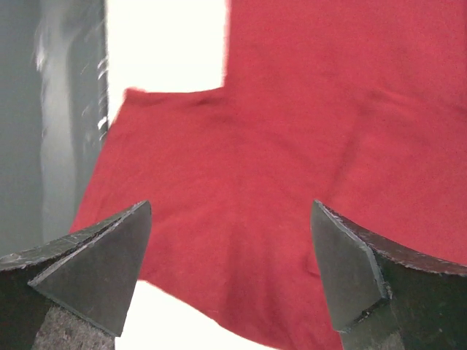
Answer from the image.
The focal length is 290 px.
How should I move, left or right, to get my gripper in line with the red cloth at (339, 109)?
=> Right.
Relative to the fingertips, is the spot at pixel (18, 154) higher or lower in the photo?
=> Higher.
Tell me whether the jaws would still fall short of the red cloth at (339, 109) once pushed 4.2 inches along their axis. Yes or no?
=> Yes.
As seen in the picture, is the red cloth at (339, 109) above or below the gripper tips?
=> Above.
